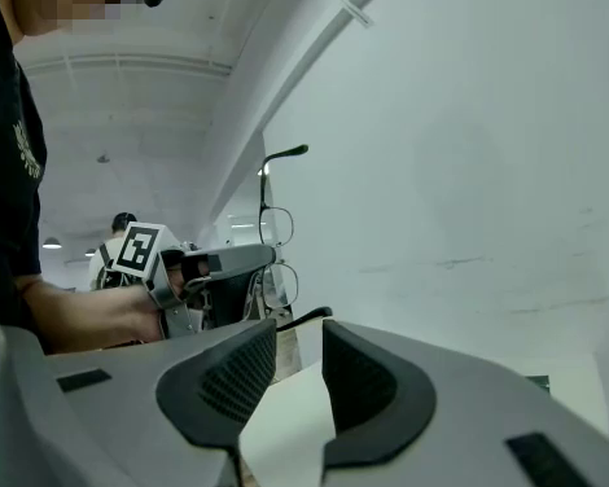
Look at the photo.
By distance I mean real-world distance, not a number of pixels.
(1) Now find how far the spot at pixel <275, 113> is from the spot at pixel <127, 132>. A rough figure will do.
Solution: 3.4 m
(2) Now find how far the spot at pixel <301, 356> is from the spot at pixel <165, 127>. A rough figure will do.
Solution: 4.1 m
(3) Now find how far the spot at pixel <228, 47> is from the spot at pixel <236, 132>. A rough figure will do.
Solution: 1.0 m
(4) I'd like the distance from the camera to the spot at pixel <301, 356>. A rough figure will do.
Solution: 1.3 m
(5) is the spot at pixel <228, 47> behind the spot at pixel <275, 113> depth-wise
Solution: yes
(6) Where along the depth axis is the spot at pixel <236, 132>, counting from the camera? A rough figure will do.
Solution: 1.8 m
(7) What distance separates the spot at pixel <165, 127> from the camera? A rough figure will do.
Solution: 2.7 m
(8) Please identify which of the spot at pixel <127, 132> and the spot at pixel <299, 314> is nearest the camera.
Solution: the spot at pixel <299, 314>
